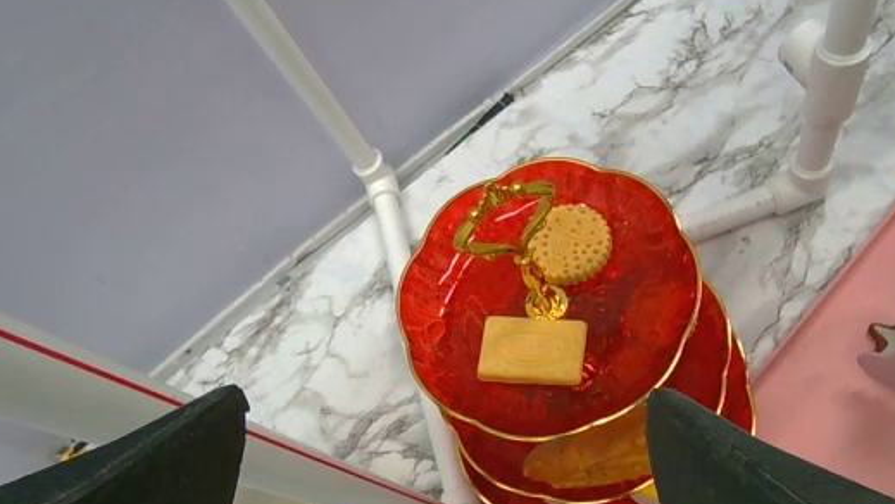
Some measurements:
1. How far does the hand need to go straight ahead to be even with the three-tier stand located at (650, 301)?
approx. 14.8 cm
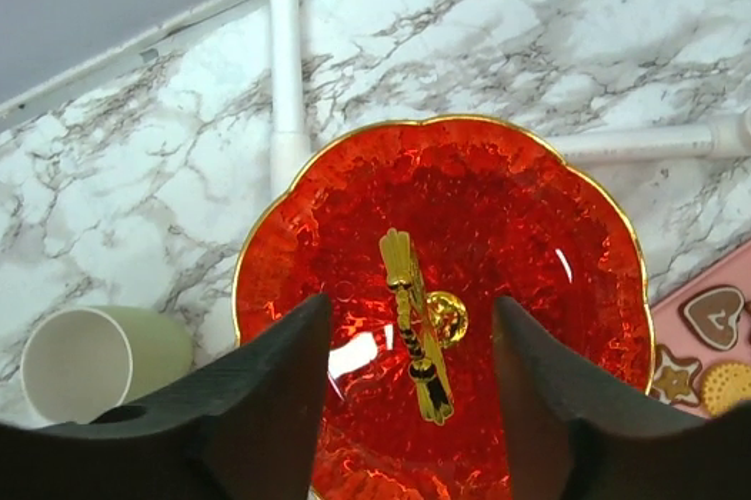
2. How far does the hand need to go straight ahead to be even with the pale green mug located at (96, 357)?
approx. 11.6 cm
